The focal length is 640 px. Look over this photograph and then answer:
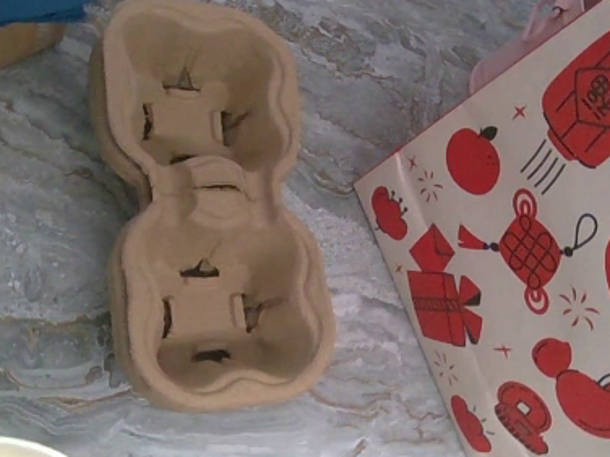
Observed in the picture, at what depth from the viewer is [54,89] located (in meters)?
0.36

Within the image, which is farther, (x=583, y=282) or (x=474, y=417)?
(x=474, y=417)

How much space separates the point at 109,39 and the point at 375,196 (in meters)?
0.19

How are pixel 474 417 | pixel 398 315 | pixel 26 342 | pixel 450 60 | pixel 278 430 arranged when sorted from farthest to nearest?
1. pixel 450 60
2. pixel 398 315
3. pixel 474 417
4. pixel 278 430
5. pixel 26 342

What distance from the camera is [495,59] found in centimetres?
54.6

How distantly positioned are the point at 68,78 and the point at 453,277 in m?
0.25

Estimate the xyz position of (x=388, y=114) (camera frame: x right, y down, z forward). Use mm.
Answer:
(62, -85, 482)

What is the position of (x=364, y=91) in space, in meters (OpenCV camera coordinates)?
(0.044, -0.100, 0.477)

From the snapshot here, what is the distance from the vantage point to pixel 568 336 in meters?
0.32

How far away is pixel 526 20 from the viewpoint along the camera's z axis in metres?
0.61

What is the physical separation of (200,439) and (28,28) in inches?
8.91

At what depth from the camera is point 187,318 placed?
1.097 ft

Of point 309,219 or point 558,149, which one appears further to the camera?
point 309,219

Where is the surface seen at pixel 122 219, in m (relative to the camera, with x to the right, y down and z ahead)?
(-0.101, -0.005, 0.356)

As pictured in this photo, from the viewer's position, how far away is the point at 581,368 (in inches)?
12.49

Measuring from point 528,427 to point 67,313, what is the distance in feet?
0.86

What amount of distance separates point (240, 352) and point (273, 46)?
169 millimetres

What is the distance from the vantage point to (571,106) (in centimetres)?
29.0

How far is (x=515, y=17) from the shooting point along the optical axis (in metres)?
0.60

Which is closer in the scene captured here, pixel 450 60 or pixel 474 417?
pixel 474 417

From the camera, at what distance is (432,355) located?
0.41 metres

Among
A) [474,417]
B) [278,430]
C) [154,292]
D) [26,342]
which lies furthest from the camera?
[474,417]

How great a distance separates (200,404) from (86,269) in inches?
4.20
